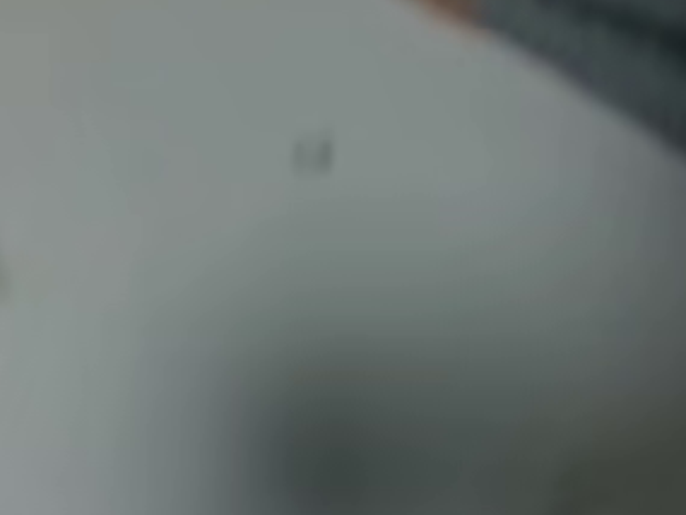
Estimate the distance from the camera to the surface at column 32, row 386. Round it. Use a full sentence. The surface at column 32, row 386 sits 25 centimetres from the camera.
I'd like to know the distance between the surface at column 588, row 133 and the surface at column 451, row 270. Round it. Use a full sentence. The surface at column 451, row 270 lies at a distance from the surface at column 588, row 133 of about 4 centimetres.
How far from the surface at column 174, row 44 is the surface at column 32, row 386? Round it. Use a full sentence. The vector from the surface at column 32, row 386 to the surface at column 174, row 44 has a length of 6 centimetres.
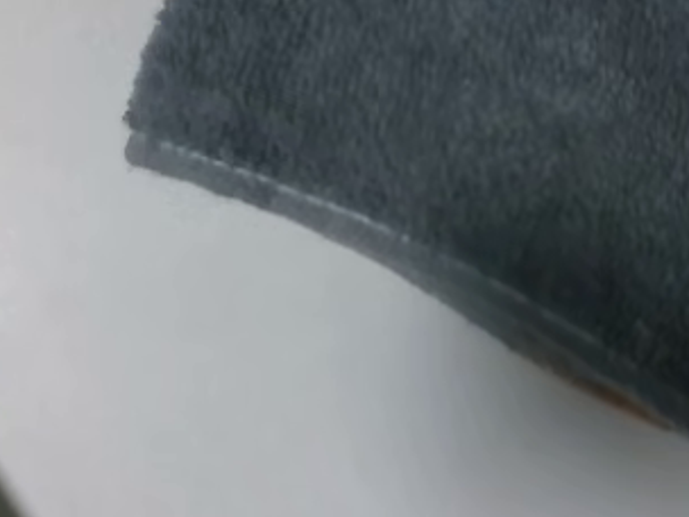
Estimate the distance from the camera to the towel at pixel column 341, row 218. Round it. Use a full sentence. The towel at pixel column 341, row 218 sits 22 centimetres from the camera.
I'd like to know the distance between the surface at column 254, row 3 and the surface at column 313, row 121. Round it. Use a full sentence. The surface at column 313, row 121 lies at a distance from the surface at column 254, row 3 of about 2 centimetres.
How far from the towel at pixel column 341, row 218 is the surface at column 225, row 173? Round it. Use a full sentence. The vector from the surface at column 225, row 173 to the towel at pixel column 341, row 218 has a length of 2 centimetres.
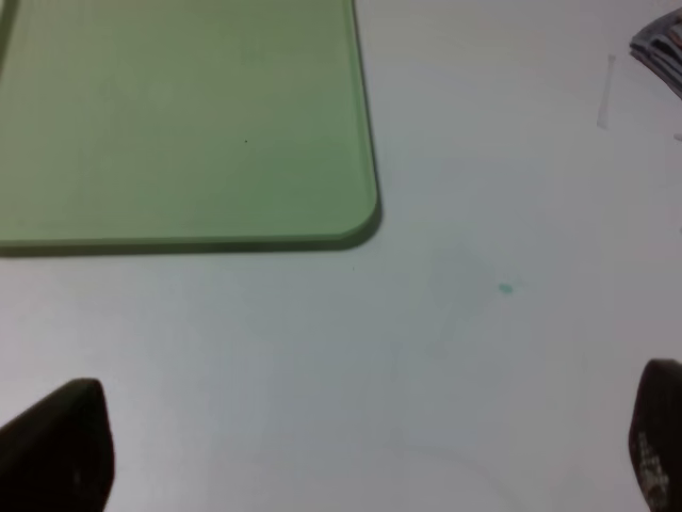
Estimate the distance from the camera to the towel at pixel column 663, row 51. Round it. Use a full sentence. The towel at pixel column 663, row 51 sits 53 centimetres from the camera.
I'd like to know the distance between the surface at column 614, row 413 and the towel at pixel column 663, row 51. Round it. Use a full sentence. The towel at pixel column 663, row 51 lies at a distance from the surface at column 614, row 413 of about 31 centimetres.
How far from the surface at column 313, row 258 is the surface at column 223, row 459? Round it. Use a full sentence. The vector from the surface at column 223, row 459 to the surface at column 313, row 258 has a length of 13 centimetres.
